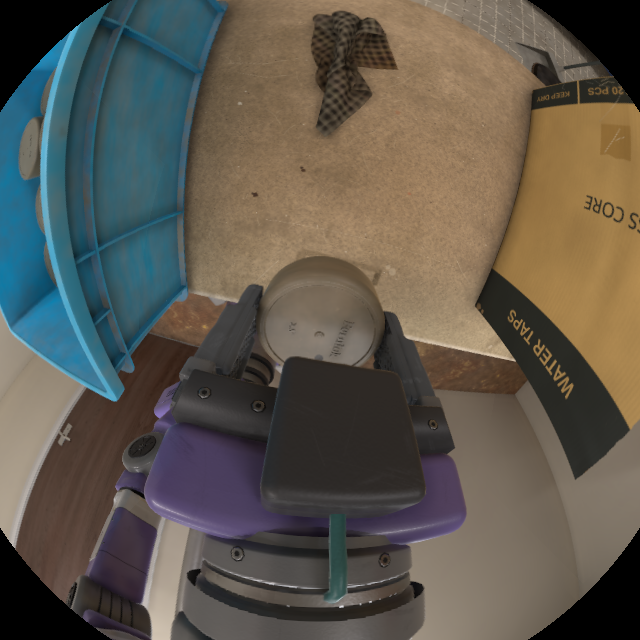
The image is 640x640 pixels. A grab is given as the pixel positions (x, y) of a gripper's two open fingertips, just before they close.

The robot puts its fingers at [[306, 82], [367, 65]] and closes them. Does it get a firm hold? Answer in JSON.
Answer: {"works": true}

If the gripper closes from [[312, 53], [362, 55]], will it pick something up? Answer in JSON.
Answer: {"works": true}

